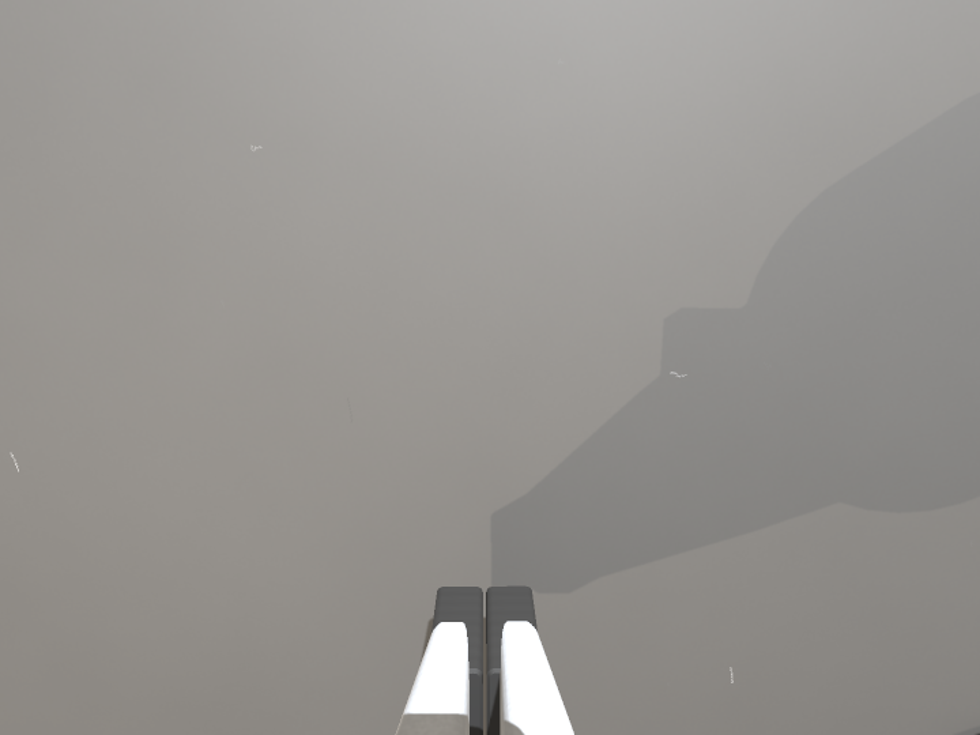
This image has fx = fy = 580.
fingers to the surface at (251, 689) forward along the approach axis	0.020 m
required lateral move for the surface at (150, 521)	left
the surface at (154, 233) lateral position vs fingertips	0.065 m left
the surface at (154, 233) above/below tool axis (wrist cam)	0.077 m up
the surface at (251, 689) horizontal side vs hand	left
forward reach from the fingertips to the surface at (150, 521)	0.019 m
